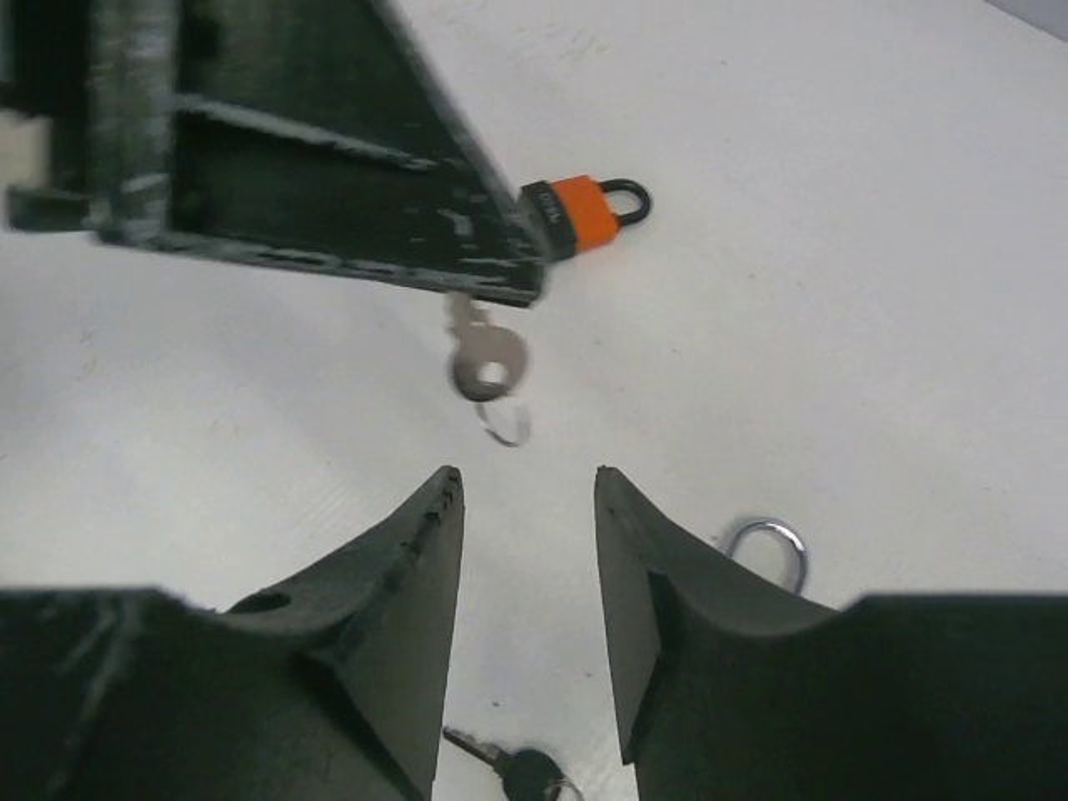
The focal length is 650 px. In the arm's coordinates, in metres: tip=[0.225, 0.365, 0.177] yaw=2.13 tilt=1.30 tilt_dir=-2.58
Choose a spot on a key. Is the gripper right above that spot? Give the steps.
Key: at (528, 771)
Going straight down, the gripper lands at: (533, 587)
Gap right in the picture ≈ -0.002 m
Gap up in the picture ≈ -0.074 m
Picture right, in the arm's axes = (cos(yaw), sin(yaw)) = (cos(2.13), sin(2.13)) = (-0.531, 0.848)
Picture up, in the arm's axes = (-sin(yaw), cos(yaw)) = (-0.848, -0.531)
Move = gap right × picture right + gap up × picture up = -0.002 × (-0.531, 0.848) + (-0.074) × (-0.848, -0.531) = (0.064, 0.038) m
New position = tip + move = (0.225, 0.365) + (0.064, 0.038) = (0.289, 0.403) m
Length of the move = √(0.064² + 0.038²) = 0.074 m
Lined up (within 0.02 m)? 0.074 ≥ 0.02, so no
